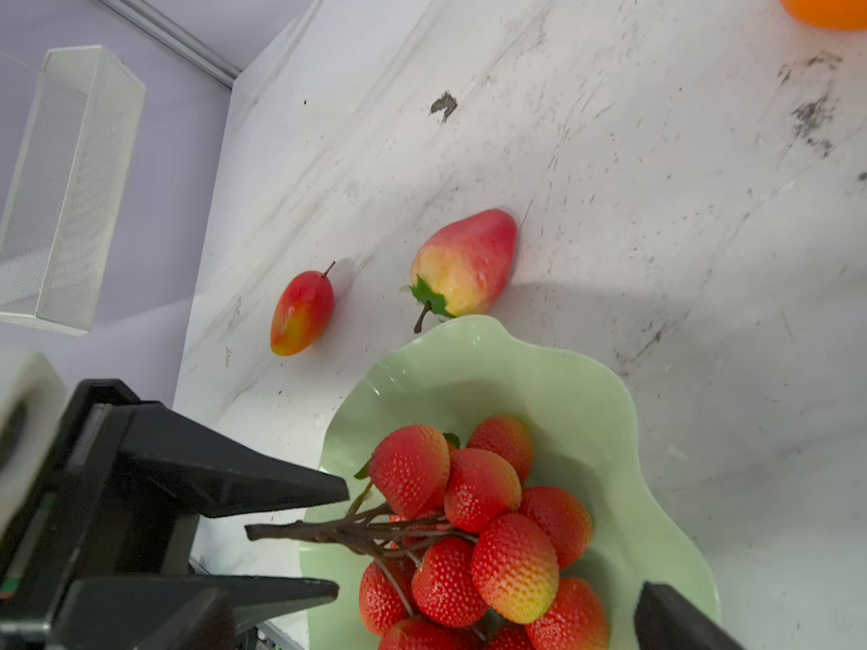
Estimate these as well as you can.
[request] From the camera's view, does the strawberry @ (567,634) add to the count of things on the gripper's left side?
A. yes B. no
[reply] B
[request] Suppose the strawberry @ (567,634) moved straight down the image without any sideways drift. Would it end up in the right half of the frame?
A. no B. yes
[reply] B
